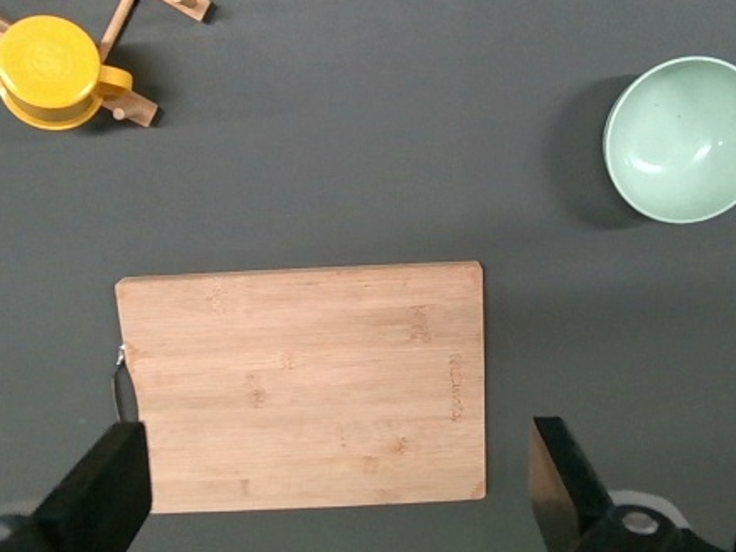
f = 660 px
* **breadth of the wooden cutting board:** 33 centimetres
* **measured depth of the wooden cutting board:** 61 centimetres
